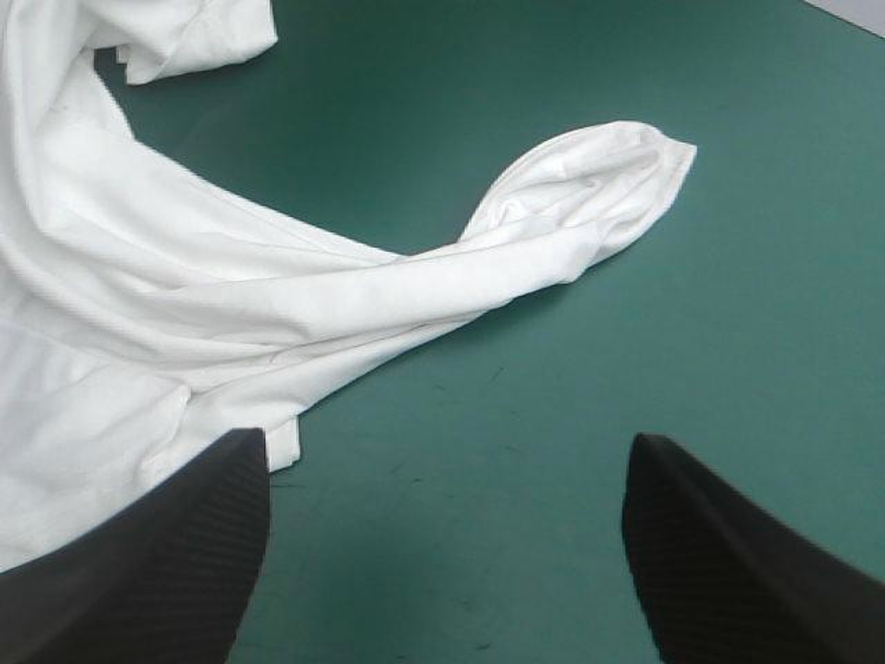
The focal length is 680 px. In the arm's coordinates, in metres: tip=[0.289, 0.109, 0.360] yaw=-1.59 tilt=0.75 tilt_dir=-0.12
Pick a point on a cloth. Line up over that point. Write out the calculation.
Cloth: at (176, 311)
Where the gripper would land: (392, 542)
Offset right in the picture ≈ -0.132 m
Offset up in the picture ≈ 0.123 m
Picture right, in the arm's axes = (cos(yaw), sin(yaw)) = (cos(-1.59), sin(-1.59)) = (-0.019, -1.000)
Picture up, in the arm's axes = (-sin(yaw), cos(yaw)) = (1.000, -0.019)
Move = offset right × picture right + offset up × picture up = -0.132 × (-0.019, -1.000) + 0.123 × (1.000, -0.019) = (0.126, 0.130) m
New position = tip + move = (0.289, 0.109) + (0.126, 0.130) = (0.415, 0.239) m
Length of the move = √(0.126² + 0.130²) = 0.181 m
Lined up to begin with (within 0.02 m)? 0.181 ≥ 0.02, so no
